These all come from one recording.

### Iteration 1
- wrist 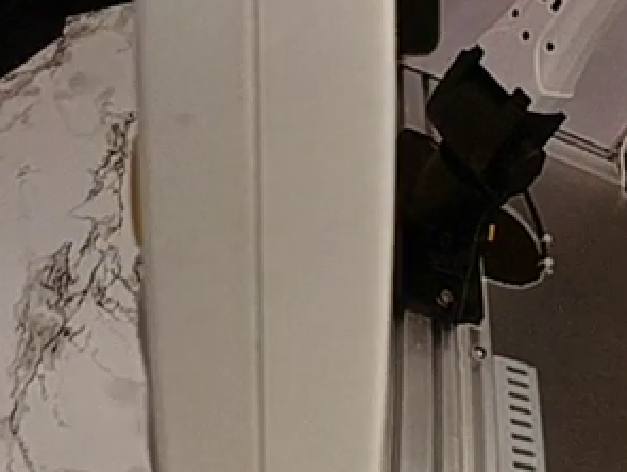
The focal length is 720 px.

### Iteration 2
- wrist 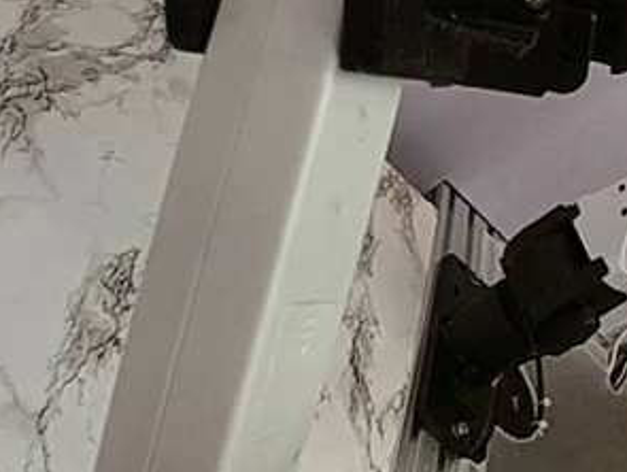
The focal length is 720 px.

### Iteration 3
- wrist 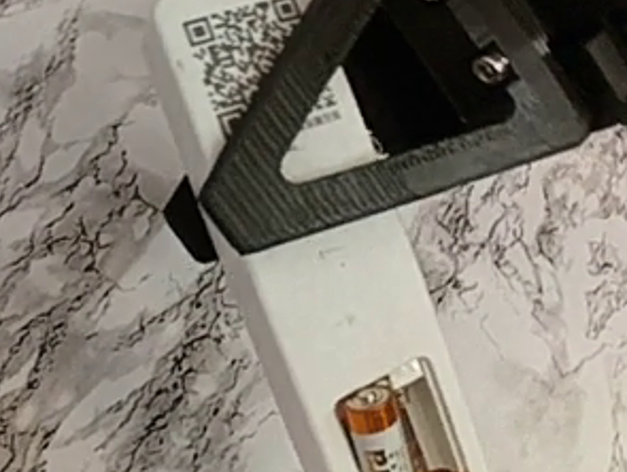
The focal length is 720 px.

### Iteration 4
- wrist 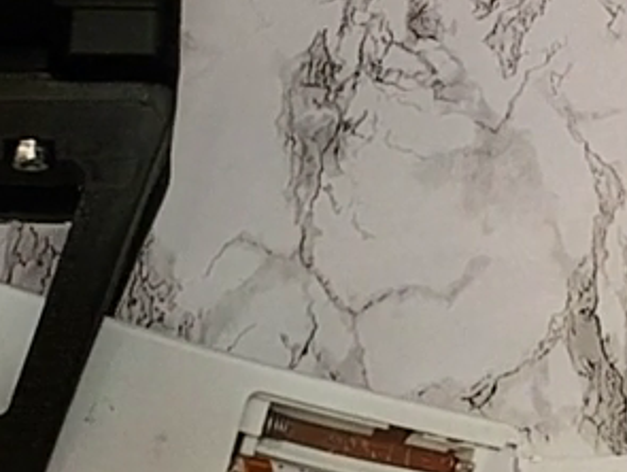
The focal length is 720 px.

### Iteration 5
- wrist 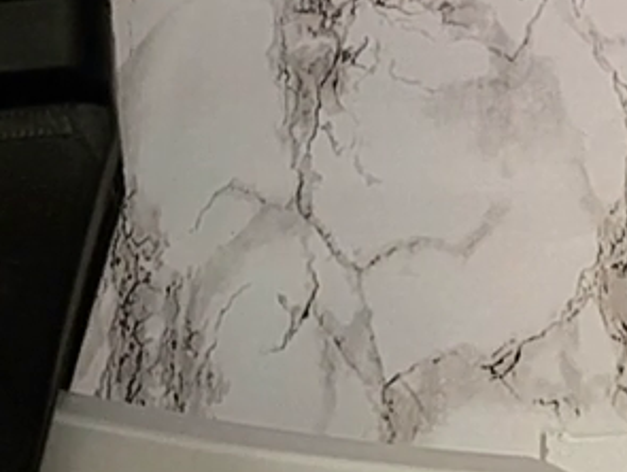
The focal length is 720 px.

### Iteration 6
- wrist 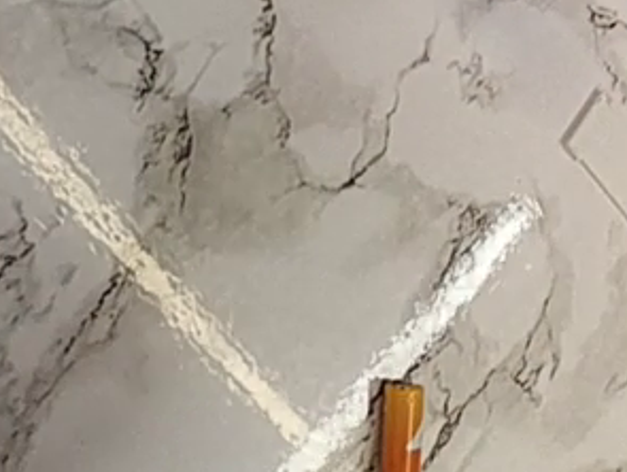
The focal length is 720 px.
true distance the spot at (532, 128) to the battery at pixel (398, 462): 104 millimetres
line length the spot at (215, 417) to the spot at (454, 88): 112 millimetres
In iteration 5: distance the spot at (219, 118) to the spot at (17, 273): 215 millimetres
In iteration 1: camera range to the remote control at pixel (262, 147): 53 millimetres
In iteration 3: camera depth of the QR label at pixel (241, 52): 138 millimetres
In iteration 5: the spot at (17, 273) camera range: 80 millimetres
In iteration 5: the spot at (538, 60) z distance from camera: 257 millimetres
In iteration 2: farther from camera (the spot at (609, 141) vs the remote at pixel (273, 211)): the spot at (609, 141)
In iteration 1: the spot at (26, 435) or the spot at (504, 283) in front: the spot at (26, 435)
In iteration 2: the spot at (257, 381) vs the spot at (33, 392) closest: the spot at (257, 381)
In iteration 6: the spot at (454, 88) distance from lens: 200 millimetres
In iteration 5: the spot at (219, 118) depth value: 289 millimetres
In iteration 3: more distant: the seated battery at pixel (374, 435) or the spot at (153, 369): the spot at (153, 369)
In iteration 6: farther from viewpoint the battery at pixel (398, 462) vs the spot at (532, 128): the spot at (532, 128)
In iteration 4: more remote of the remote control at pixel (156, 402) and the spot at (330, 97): the spot at (330, 97)
